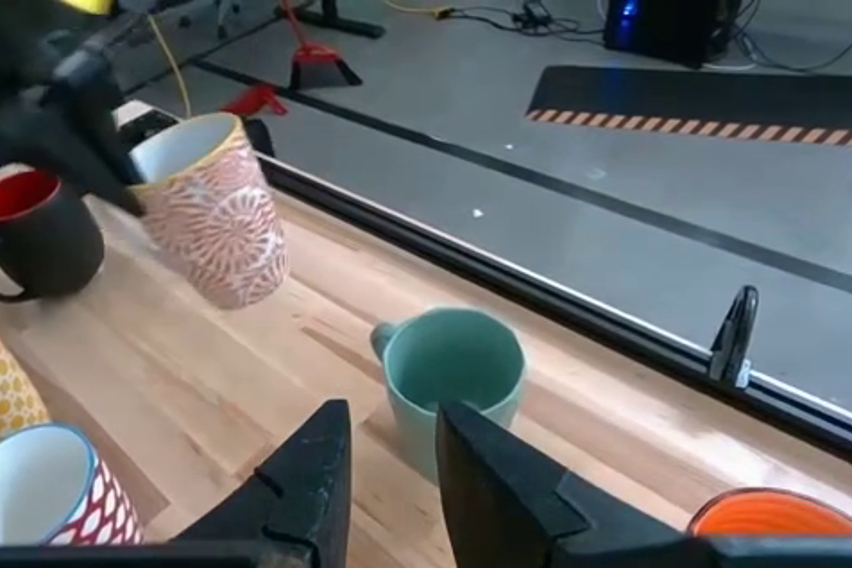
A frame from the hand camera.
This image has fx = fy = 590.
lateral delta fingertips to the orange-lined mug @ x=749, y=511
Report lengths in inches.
7.2 in right

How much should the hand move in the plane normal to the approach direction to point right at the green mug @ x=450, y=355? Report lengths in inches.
2.5 in right, 4.4 in down

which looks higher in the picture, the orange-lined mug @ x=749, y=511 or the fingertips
the fingertips

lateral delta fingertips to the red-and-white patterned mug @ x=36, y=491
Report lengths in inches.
8.0 in left

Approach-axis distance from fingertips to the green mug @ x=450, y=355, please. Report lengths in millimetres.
284 mm

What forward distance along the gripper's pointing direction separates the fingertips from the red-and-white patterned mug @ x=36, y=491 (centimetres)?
20.4 cm

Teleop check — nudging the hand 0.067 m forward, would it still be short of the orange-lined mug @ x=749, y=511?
yep

